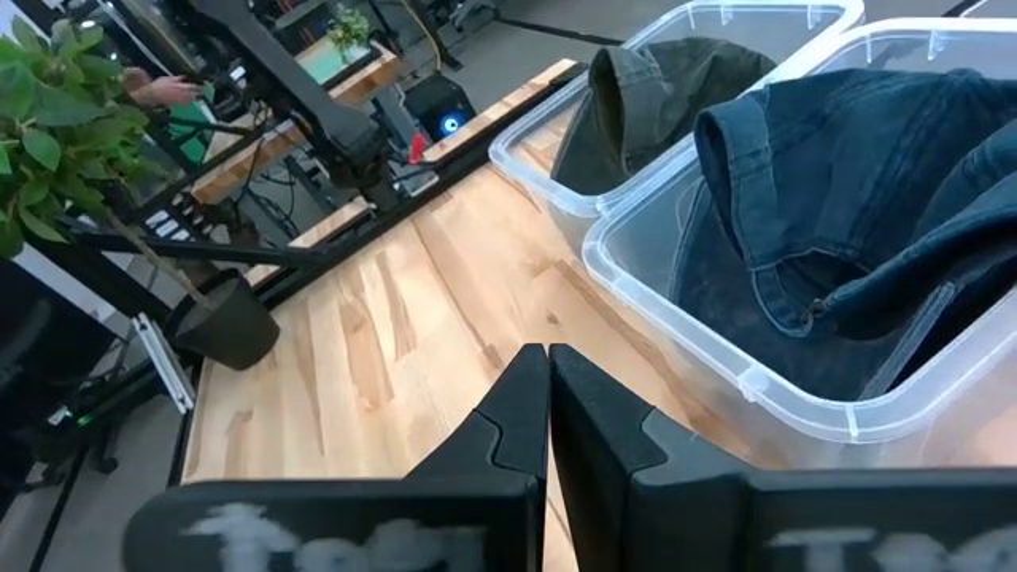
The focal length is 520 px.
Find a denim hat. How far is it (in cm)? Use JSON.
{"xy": [658, 81], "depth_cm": 43.6}
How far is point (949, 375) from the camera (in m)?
0.174
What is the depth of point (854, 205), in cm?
27.9
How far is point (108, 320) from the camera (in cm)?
305.4
